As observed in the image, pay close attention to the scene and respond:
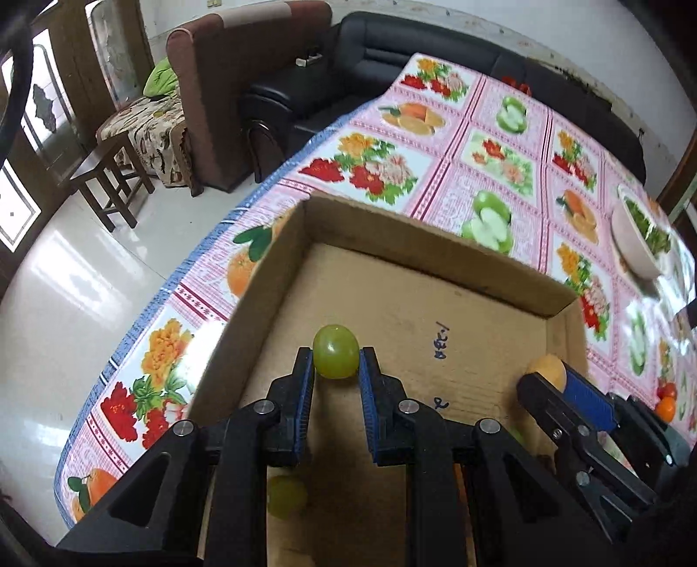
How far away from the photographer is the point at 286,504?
0.088 metres

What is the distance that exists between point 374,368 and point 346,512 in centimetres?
8.3

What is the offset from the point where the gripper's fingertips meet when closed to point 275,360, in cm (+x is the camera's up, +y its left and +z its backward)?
(-0.5, 3.2, -1.0)

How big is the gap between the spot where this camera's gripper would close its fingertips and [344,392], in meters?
0.022

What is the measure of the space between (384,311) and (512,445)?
0.362 feet

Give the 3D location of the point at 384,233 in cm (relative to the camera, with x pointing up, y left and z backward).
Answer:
(3.1, -2.9, -15.5)

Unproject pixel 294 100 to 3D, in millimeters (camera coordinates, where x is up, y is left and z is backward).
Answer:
(733, 162, -873)

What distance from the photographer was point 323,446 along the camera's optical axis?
0.388 feet

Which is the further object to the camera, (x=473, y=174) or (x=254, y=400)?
(x=473, y=174)

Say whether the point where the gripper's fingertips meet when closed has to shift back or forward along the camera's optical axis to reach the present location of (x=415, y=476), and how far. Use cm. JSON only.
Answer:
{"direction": "back", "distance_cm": 8.0}

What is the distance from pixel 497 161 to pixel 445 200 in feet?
0.401

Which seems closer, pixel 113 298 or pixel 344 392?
pixel 344 392

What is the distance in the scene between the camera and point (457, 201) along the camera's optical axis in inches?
8.32

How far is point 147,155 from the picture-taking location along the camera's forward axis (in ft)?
3.905

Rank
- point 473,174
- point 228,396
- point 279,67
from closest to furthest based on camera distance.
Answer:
point 228,396
point 473,174
point 279,67

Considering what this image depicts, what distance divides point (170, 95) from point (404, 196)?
6.961ft

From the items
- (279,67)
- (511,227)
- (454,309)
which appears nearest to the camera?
(454,309)

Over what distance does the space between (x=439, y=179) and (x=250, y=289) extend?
19.7 cm

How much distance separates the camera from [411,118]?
0.270 metres

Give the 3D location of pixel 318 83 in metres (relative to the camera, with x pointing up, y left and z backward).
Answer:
(0.894, 0.073, -0.939)

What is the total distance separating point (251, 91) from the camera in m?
0.904

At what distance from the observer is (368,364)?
0.342 feet

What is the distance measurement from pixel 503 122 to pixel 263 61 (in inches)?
45.20

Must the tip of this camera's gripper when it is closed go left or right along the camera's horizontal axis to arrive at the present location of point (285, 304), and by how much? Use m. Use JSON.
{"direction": "left", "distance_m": 0.029}

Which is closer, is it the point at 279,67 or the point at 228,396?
the point at 228,396

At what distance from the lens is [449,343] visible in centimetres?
14.8

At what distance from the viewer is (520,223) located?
0.673 feet
